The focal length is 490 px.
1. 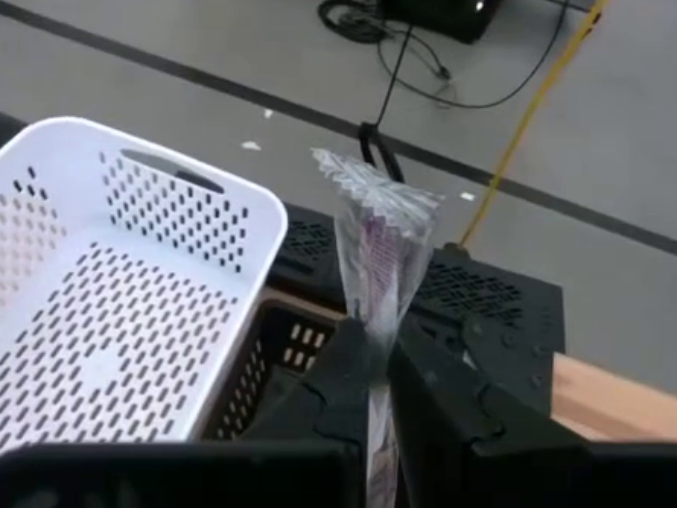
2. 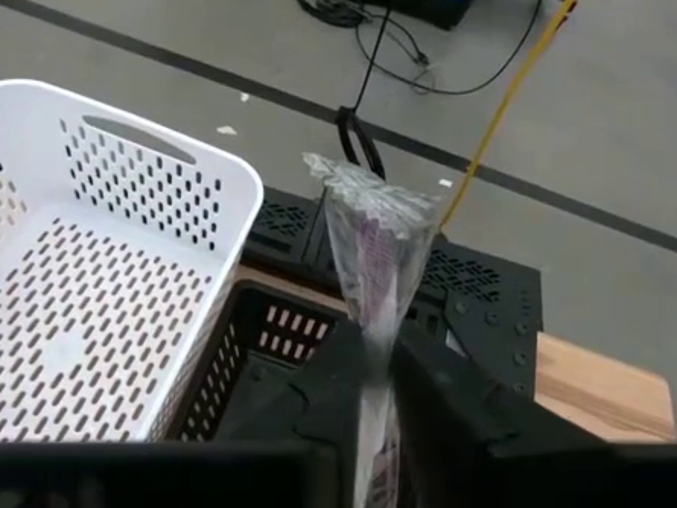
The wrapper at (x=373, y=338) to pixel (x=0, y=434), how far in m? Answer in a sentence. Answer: The estimated distance from pixel (x=0, y=434) to the wrapper at (x=373, y=338) is 0.22 meters.
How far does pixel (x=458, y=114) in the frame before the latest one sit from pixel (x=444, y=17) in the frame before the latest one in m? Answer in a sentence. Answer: From pixel (x=444, y=17) in the frame before the latest one to pixel (x=458, y=114) in the frame before the latest one it is 0.53 meters.
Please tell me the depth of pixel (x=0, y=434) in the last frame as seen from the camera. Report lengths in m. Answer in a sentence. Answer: Judging by eye, pixel (x=0, y=434) in the last frame is 0.23 meters from the camera.
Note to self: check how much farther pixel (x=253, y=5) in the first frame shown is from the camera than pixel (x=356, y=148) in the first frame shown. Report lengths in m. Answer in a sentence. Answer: Seen from the camera, pixel (x=253, y=5) in the first frame shown lies further off than pixel (x=356, y=148) in the first frame shown by about 0.35 meters.
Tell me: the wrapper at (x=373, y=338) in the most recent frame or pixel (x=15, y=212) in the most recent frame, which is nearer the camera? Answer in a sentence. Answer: Depth-wise, of the wrapper at (x=373, y=338) in the most recent frame and pixel (x=15, y=212) in the most recent frame, the nearer is the wrapper at (x=373, y=338) in the most recent frame.
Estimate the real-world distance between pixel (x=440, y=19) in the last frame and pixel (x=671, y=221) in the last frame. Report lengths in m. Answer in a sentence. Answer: The segment joining pixel (x=440, y=19) in the last frame and pixel (x=671, y=221) in the last frame has a length of 1.21 meters.
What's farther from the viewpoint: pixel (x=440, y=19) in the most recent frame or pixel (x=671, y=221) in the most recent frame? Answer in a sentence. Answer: Between pixel (x=440, y=19) in the most recent frame and pixel (x=671, y=221) in the most recent frame, the greater distance from the camera belongs to pixel (x=440, y=19) in the most recent frame.
